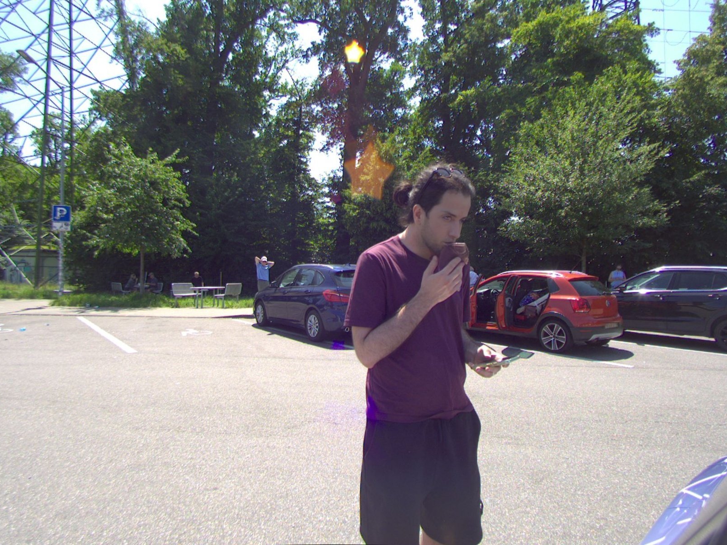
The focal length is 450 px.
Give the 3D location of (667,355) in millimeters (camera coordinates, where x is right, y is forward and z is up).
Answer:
(5281, 8262, -1387)

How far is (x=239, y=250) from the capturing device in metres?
26.3

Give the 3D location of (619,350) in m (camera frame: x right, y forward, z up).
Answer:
(4.73, 8.73, -1.39)

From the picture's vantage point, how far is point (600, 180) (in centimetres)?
1828

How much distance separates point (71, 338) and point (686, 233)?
23431 mm

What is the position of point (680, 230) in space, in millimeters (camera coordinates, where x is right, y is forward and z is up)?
(13854, 20754, 1786)

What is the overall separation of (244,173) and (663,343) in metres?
25.7

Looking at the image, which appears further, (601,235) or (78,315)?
(601,235)

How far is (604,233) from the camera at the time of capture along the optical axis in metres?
16.9

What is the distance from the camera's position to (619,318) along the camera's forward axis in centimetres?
865

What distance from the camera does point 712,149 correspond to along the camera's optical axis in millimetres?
23254

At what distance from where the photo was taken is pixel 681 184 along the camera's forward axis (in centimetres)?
2089

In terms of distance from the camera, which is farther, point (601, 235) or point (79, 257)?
point (79, 257)

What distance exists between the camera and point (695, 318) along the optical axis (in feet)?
31.1

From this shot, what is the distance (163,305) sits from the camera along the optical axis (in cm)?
1614

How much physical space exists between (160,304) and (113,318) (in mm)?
3470

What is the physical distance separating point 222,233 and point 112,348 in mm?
18915

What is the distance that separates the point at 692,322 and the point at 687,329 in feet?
0.53

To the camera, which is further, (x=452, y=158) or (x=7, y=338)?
(x=7, y=338)

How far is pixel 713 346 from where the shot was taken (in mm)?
9363

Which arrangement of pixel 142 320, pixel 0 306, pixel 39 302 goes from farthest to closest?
pixel 39 302 → pixel 0 306 → pixel 142 320

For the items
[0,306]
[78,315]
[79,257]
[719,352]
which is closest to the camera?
[719,352]

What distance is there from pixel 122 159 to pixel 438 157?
18.9 metres
